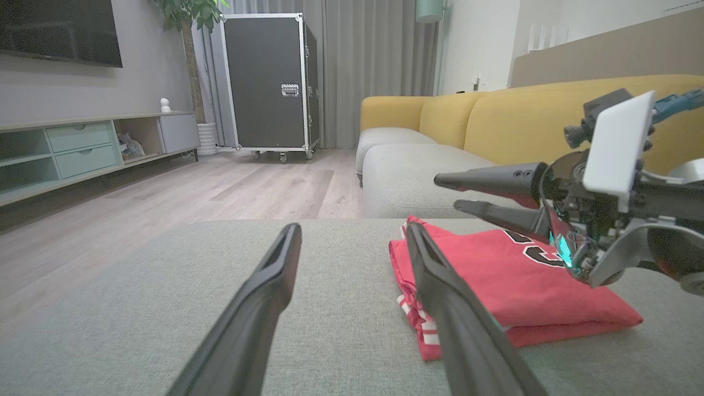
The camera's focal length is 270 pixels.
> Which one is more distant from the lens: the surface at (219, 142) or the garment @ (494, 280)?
the surface at (219, 142)
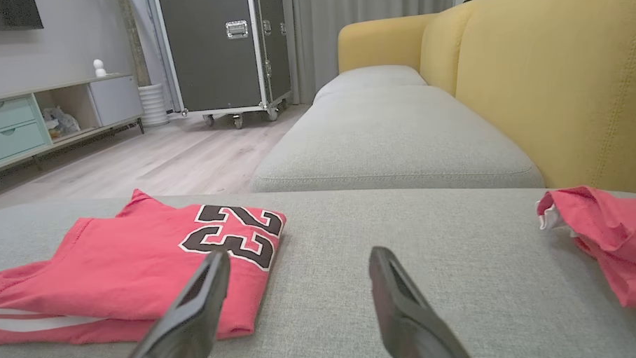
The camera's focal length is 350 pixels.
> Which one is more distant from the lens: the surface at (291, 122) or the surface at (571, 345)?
the surface at (291, 122)
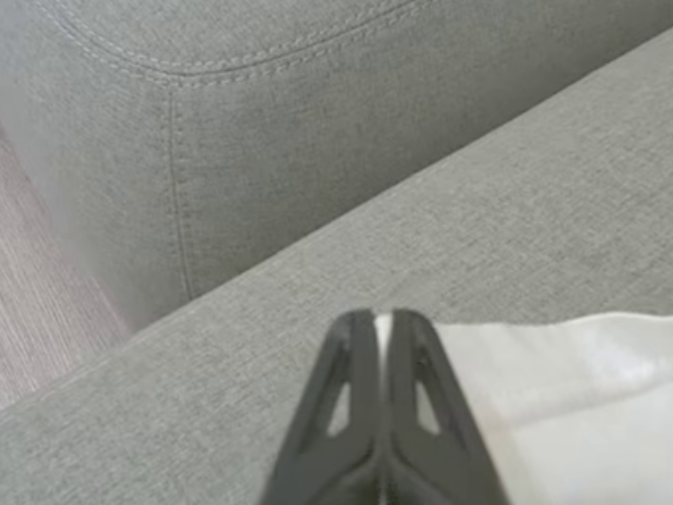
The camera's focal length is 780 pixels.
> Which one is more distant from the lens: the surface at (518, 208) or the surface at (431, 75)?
the surface at (431, 75)
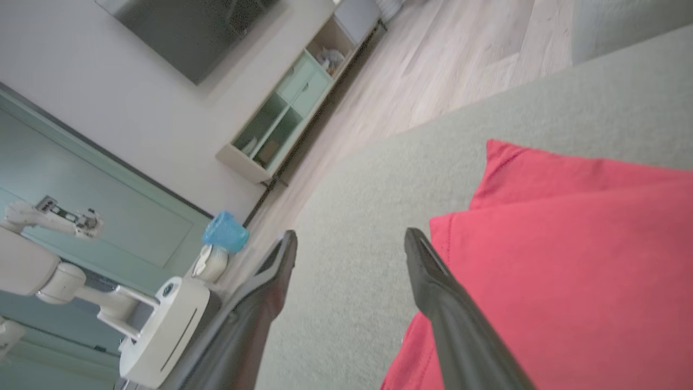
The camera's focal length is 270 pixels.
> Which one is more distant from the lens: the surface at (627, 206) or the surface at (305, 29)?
the surface at (305, 29)
